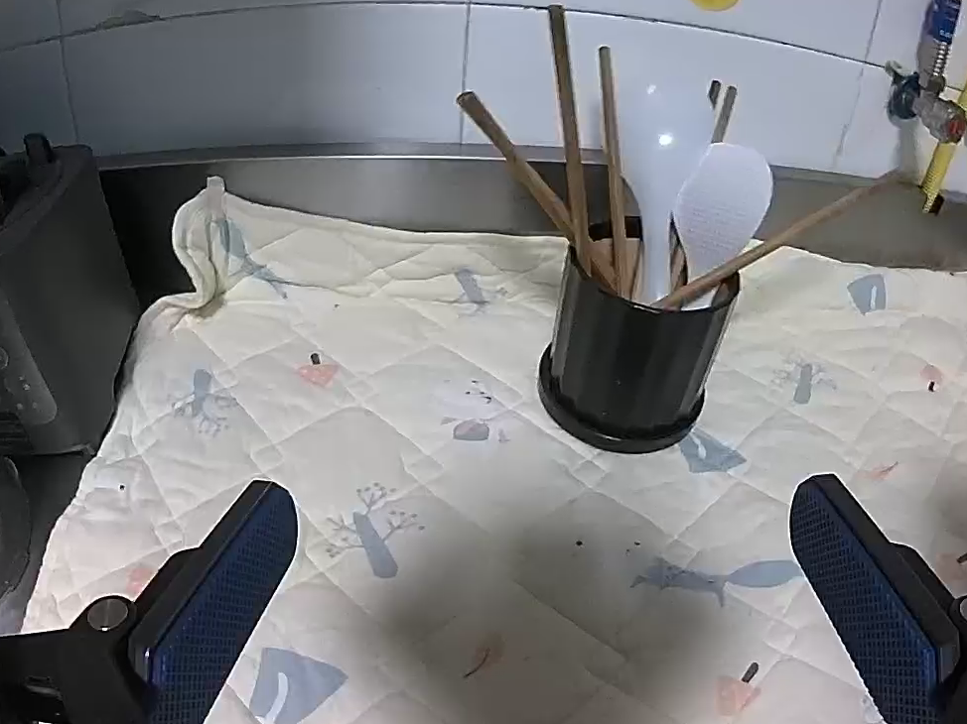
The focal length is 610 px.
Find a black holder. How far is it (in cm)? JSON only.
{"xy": [624, 370], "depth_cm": 33.9}
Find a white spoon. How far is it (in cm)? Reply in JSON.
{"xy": [724, 200], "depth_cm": 34.7}
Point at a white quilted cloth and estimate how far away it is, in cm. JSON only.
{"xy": [530, 670], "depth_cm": 25.5}
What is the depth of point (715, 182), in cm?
35.2
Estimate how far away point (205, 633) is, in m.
0.070
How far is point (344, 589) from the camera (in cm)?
27.5
